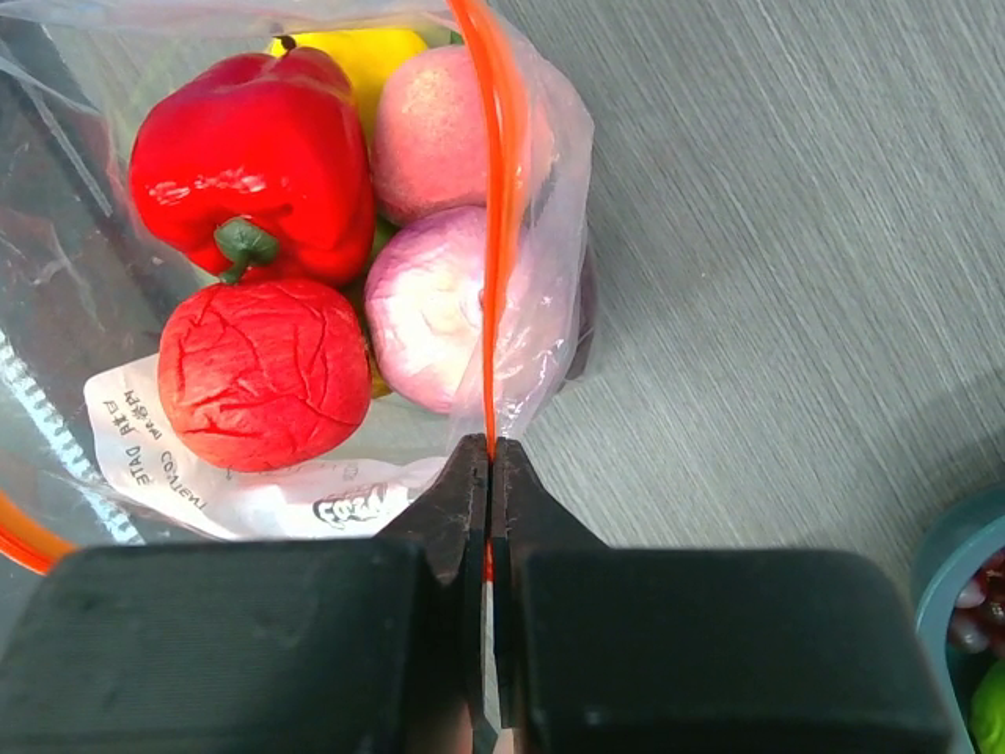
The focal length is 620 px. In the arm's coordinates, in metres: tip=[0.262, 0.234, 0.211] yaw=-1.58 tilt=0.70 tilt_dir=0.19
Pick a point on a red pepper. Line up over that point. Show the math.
Red pepper: at (248, 168)
Spot straight below the gripper: (558, 341)
Offset right in the picture: about -0.082 m
Offset up in the picture: about 0.072 m
Picture right, in the arm's axes = (cos(yaw), sin(yaw)) = (cos(-1.58), sin(-1.58)) = (-0.009, -1.000)
Picture up, in the arm's axes = (-sin(yaw), cos(yaw)) = (1.000, -0.009)
Move = offset right * picture right + offset up * picture up = -0.082 * (-0.009, -1.000) + 0.072 * (1.000, -0.009) = (0.073, 0.081) m
New position = tip + move = (0.262, 0.234) + (0.073, 0.081) = (0.335, 0.315) m
Length of the move = sqrt(0.073^2 + 0.081^2) = 0.109 m
Already lined up (within 0.02 m)? 0.109 >= 0.02, so no
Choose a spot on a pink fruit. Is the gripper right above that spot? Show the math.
Pink fruit: at (431, 142)
Spot straight below the gripper: (558, 341)
Offset right in the picture: about -0.039 m
Offset up in the picture: about 0.087 m
Picture right, in the arm's axes = (cos(yaw), sin(yaw)) = (cos(-1.58), sin(-1.58)) = (-0.009, -1.000)
Picture up, in the arm's axes = (-sin(yaw), cos(yaw)) = (1.000, -0.009)
Move = offset right * picture right + offset up * picture up = -0.039 * (-0.009, -1.000) + 0.087 * (1.000, -0.009) = (0.087, 0.038) m
New position = tip + move = (0.262, 0.234) + (0.087, 0.038) = (0.349, 0.272) m
Length of the move = sqrt(0.087^2 + 0.038^2) = 0.095 m
Lined up (within 0.02 m)? 0.095 >= 0.02, so no
